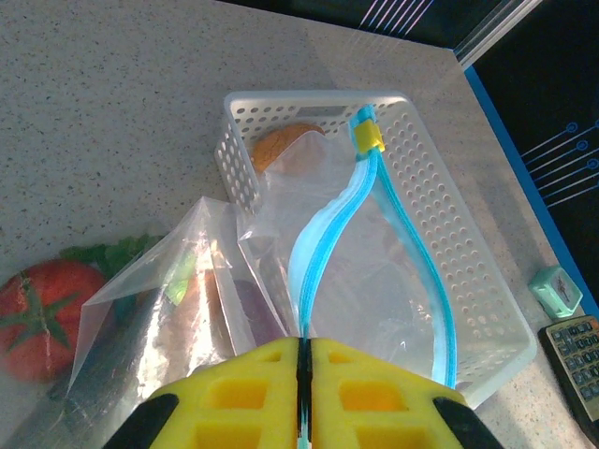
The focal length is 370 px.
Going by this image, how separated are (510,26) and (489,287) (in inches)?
22.55

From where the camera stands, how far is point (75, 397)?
261mm

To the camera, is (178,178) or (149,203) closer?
(149,203)

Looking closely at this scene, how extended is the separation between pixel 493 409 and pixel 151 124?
510mm

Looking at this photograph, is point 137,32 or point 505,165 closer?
point 137,32

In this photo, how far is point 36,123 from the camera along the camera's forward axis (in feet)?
1.09

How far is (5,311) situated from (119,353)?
3.30 inches

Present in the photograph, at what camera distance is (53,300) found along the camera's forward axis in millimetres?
265

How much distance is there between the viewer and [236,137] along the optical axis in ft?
1.07

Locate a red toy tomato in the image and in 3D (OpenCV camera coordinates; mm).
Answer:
(47, 304), at (-185, 59, 264)

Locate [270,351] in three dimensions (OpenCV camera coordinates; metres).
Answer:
(-0.007, 0.029, 0.082)

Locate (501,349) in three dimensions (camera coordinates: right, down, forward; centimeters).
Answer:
(22.8, 14.2, 40.8)

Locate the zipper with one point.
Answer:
[299,271]

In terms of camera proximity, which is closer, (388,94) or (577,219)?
(388,94)

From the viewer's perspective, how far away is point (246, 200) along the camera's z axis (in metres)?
0.34

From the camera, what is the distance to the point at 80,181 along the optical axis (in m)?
0.33

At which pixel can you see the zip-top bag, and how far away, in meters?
[211, 253], 0.345 meters

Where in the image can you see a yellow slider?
(368,137)

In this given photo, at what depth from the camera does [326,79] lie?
1.748 feet

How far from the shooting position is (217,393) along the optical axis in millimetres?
70

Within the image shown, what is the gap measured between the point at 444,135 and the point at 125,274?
53.3 cm

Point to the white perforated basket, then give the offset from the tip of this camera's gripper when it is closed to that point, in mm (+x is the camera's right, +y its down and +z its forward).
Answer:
(421, 178), offset (161, -95, 389)
